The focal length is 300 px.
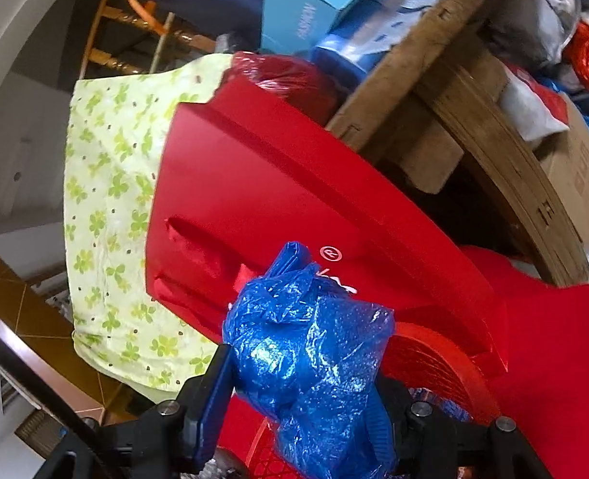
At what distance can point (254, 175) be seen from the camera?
0.173 m

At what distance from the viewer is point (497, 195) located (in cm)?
33.9

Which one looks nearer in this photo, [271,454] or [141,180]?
[271,454]

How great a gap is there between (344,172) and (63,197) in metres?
3.903

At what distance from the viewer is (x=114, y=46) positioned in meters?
2.658

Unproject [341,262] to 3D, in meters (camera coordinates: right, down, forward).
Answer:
(0.031, 0.015, 0.196)

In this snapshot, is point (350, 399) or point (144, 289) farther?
point (144, 289)

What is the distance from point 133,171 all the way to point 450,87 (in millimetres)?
893

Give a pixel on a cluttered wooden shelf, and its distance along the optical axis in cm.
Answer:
[469,77], 29.8 cm

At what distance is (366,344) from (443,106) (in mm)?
330

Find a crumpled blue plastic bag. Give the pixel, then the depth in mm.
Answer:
(309, 367), 89 mm

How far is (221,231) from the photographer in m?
0.221

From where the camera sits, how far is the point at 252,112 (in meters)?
0.187

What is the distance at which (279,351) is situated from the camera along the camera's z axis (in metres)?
0.095

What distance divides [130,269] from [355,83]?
109.3 centimetres

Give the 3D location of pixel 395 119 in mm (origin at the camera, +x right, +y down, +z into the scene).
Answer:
(115, -141, 309)

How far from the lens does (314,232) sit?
0.615ft

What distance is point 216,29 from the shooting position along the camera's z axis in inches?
19.25

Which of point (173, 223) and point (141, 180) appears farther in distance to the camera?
point (141, 180)
